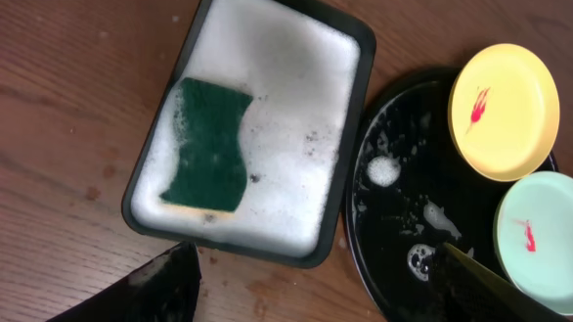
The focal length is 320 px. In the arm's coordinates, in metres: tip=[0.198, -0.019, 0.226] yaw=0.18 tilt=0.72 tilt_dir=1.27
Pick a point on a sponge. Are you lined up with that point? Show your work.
Sponge: at (209, 156)
Where the gripper would land if lowered straight down: (225, 218)
Error right in the image ≈ -0.019 m
Error up in the image ≈ 0.055 m
Image right, in the arm's axes = (cos(yaw), sin(yaw)) = (cos(0.18), sin(0.18)) = (0.984, 0.179)
Image up, in the arm's axes = (-sin(yaw), cos(yaw)) = (-0.179, 0.984)
Move = error right × image right + error up × image up = -0.019 × (0.984, 0.179) + 0.055 × (-0.179, 0.984) = (-0.029, 0.051) m
Target = tip + move = (0.198, -0.019) + (-0.029, 0.051) = (0.169, 0.032) m
Distance to move = √((-0.029)² + 0.051²) = 0.059 m
Lined up (within 0.02 m)? 0.059 ≥ 0.02, so no
